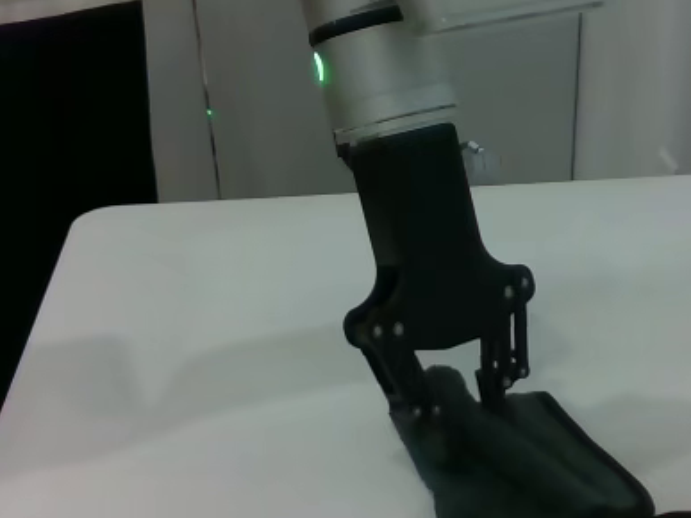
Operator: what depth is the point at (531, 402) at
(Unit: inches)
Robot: 20.2
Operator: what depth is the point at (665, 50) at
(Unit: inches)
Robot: 62.2
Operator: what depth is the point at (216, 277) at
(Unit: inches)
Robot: 26.9
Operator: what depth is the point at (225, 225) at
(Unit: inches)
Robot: 29.5
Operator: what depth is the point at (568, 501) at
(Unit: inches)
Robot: 17.4
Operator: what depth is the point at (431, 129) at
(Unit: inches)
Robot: 16.9
